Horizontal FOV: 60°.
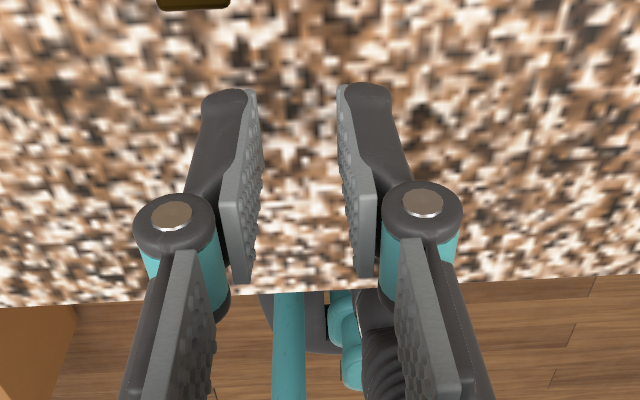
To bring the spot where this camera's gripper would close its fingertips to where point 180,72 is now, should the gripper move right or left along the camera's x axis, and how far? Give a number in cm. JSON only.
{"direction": "left", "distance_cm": 3.9}

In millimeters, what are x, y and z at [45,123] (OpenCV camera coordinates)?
(-91, -25, 184)

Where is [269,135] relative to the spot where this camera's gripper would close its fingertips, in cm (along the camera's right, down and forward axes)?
(-1.2, -1.2, 5.5)

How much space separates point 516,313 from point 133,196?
1.71 metres

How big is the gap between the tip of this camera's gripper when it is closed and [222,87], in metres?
0.06

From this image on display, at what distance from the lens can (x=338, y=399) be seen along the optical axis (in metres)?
2.03

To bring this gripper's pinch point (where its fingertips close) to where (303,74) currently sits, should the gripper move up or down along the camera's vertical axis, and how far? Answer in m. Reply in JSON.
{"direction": "up", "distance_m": 0.030}

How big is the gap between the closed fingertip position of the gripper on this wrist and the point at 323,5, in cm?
5.4

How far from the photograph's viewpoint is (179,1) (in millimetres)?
118

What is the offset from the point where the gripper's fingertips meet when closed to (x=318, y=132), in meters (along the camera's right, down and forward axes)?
(0.005, -0.013, 0.055)

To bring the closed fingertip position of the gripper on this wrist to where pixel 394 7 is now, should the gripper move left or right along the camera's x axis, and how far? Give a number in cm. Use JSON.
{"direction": "right", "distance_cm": 2.7}

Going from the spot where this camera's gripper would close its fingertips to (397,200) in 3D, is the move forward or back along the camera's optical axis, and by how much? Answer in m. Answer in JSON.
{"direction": "back", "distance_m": 0.032}

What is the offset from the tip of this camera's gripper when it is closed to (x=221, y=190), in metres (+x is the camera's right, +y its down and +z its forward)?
(-0.014, 0.008, -0.027)

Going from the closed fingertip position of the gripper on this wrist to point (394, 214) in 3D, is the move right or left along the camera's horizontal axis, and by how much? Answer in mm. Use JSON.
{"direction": "right", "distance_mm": 19}

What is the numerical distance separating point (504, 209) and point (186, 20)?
136mm

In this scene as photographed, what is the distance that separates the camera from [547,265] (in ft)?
0.79

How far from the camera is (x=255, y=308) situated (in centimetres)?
166.9

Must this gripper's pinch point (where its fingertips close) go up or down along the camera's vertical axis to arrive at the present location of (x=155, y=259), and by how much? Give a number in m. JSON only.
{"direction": "down", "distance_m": 0.020}

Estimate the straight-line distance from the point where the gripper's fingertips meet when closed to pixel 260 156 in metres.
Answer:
0.01

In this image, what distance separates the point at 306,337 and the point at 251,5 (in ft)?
3.10
